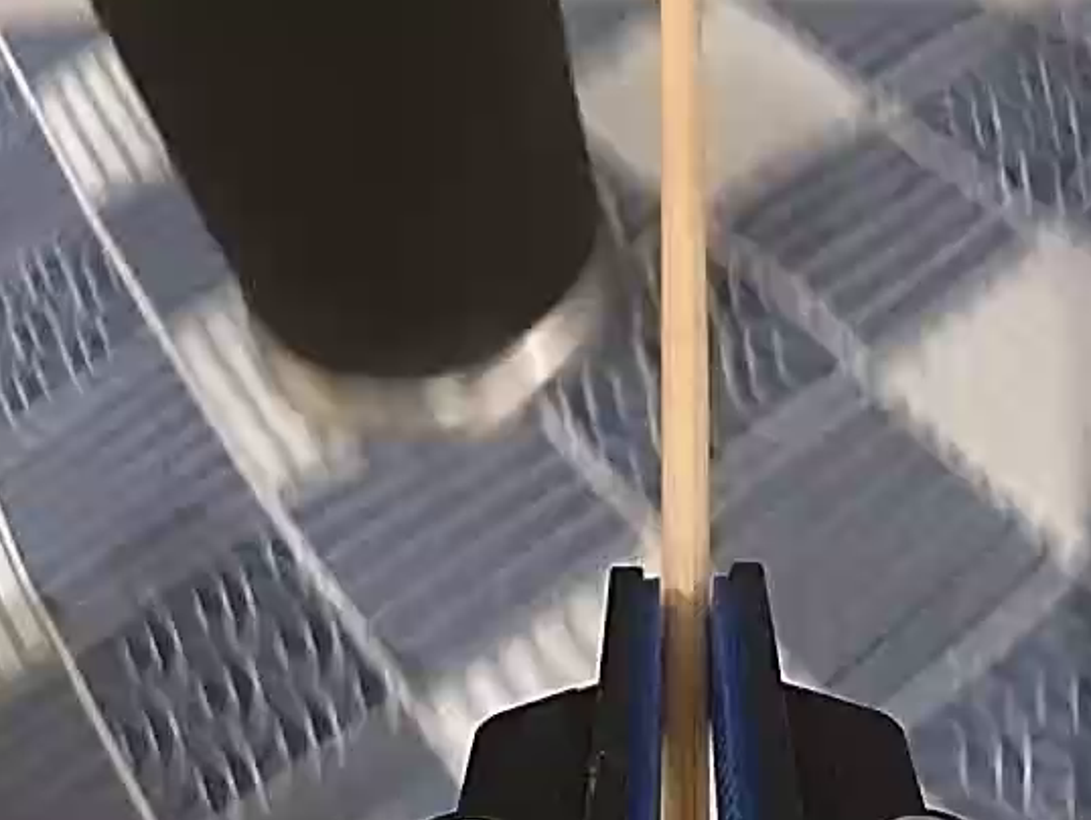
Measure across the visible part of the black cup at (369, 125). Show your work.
True span ≈ 9.6 cm
Opposite edges: (186, 181), (570, 65)
Span in the image = √((570 − 186)² + (181 − 65)²) = 401 px
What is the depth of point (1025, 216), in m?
0.366
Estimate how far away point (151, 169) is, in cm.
41.7
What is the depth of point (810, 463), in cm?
32.5
